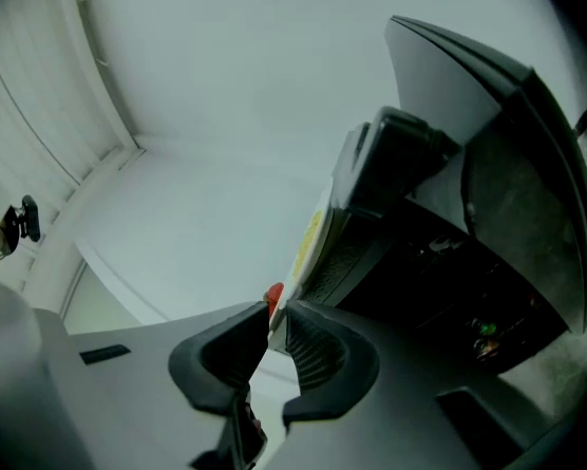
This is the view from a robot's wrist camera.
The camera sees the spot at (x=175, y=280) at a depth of 26 inches.
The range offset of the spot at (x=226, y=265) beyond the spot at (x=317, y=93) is 10 inches.
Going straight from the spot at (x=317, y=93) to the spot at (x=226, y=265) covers 33 inches.
